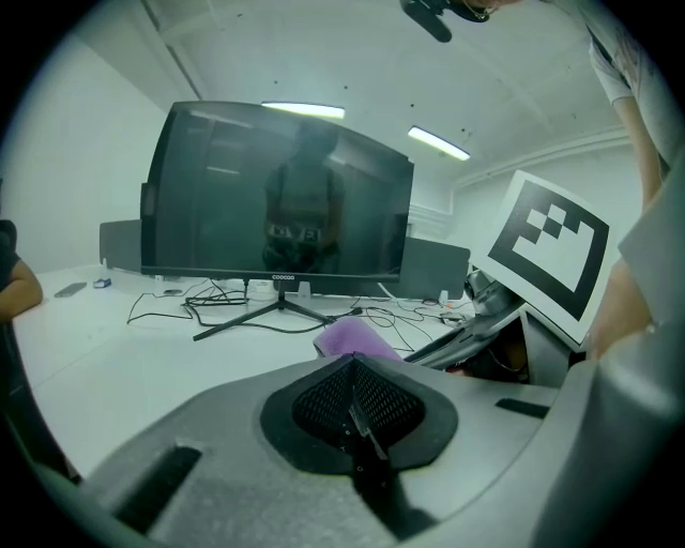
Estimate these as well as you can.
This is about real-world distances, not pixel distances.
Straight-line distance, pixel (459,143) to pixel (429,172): 0.87 metres.
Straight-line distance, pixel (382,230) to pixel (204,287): 0.62 metres.
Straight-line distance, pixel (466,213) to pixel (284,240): 3.92 metres.
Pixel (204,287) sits 0.46 metres from the camera.
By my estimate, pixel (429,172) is 2.95 metres from the camera.
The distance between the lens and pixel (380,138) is 2.46 metres.
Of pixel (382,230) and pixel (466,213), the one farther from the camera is pixel (466,213).
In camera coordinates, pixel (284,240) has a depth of 0.30 metres.
